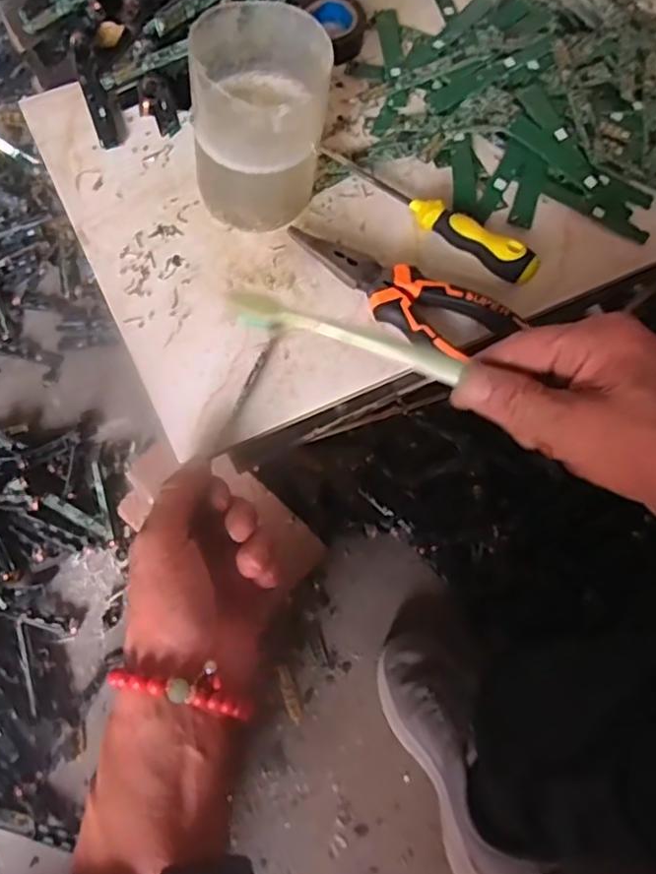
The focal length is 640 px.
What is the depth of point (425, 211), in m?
0.393
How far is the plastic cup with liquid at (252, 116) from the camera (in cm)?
37.6
